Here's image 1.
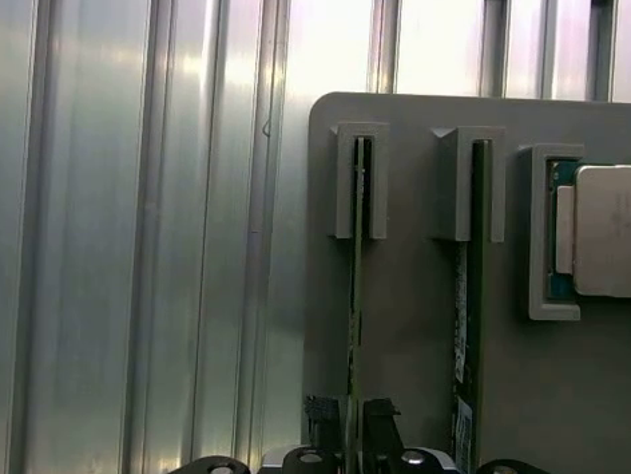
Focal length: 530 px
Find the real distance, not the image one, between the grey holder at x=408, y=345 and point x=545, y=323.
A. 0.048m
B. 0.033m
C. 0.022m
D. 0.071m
A
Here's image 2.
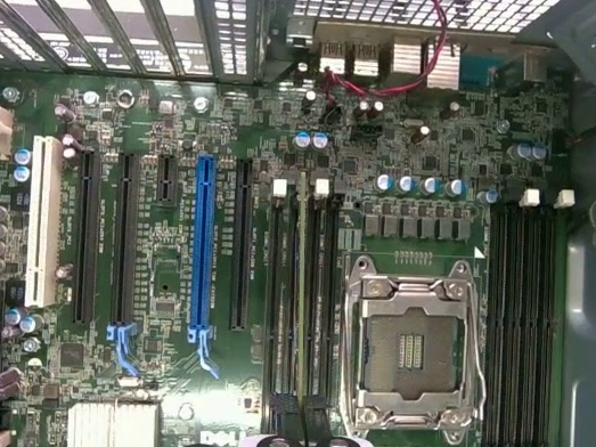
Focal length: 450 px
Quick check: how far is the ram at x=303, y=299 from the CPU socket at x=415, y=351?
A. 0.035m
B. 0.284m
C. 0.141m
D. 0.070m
D
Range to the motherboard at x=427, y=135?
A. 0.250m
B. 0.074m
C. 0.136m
A
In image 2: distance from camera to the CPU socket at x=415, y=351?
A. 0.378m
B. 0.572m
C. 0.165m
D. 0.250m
D
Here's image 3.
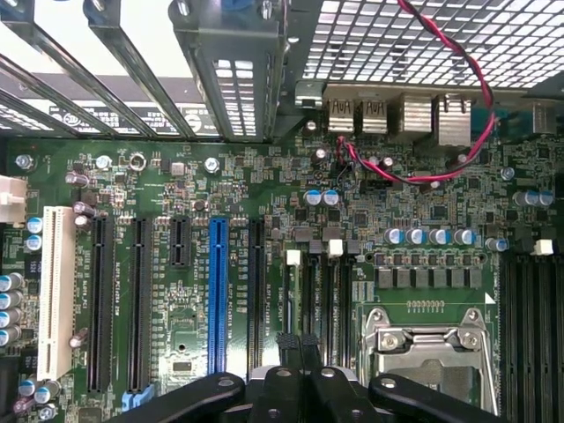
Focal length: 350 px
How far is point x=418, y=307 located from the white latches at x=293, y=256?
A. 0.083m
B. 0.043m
A
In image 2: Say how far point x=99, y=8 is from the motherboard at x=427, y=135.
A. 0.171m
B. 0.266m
A
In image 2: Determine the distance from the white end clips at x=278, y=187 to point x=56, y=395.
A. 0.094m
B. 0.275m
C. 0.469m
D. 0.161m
D
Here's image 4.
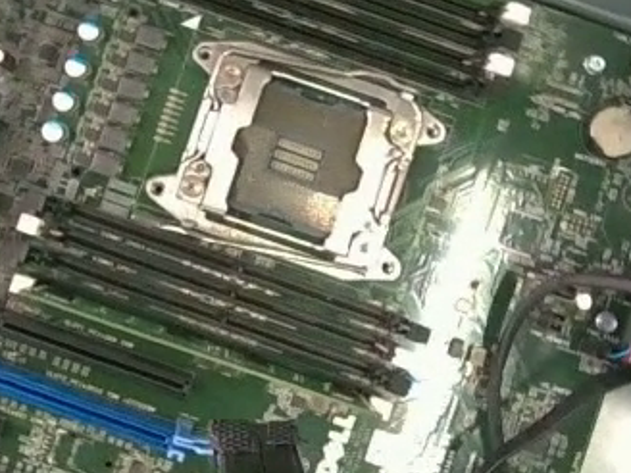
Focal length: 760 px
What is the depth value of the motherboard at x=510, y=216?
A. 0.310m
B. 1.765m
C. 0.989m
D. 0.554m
A
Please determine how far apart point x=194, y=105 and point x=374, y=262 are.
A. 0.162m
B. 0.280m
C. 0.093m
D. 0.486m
C
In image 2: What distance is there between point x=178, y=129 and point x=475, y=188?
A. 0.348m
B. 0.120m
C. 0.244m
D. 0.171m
D
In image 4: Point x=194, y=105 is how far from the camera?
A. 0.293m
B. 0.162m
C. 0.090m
A
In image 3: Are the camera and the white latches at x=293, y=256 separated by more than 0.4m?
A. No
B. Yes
A
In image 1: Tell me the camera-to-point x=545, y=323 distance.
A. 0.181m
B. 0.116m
A
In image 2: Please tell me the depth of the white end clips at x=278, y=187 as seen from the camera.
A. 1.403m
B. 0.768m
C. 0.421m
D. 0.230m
D
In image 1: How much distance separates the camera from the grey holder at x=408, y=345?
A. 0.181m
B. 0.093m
A
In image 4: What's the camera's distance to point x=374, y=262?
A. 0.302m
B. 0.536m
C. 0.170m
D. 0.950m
A
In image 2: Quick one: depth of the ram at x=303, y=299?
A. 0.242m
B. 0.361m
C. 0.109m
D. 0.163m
A
